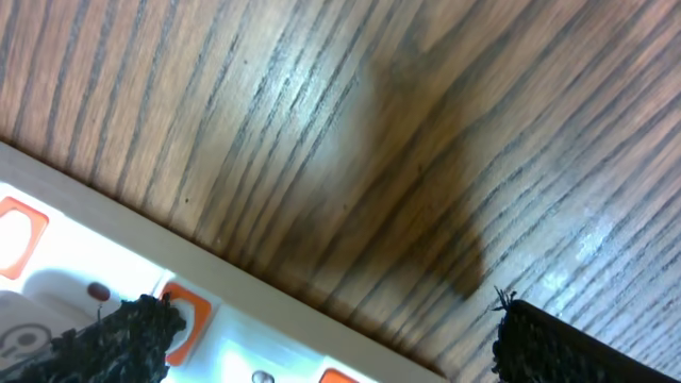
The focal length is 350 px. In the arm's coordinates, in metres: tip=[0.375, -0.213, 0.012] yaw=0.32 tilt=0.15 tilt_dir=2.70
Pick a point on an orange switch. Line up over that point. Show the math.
Orange switch: at (36, 218)
Spot straight below the gripper: (344, 274)
Offset right in the picture ≈ -0.090 m
Offset up in the picture ≈ 0.023 m
Picture right, in the arm's axes = (cos(yaw), sin(yaw)) = (cos(0.32), sin(0.32)) = (0.949, 0.315)
Picture up, in the arm's axes = (-sin(yaw), cos(yaw)) = (-0.315, 0.949)
Move = offset right × picture right + offset up × picture up = -0.090 × (0.949, 0.315) + 0.023 × (-0.315, 0.949) = (-0.093, -0.007) m
New position = tip + move = (0.375, -0.213) + (-0.093, -0.007) = (0.282, -0.220) m
Length of the move = √((-0.093)² + (-0.007)²) = 0.093 m
Lined up to begin with (within 0.02 m)? 0.093 ≥ 0.02, so no
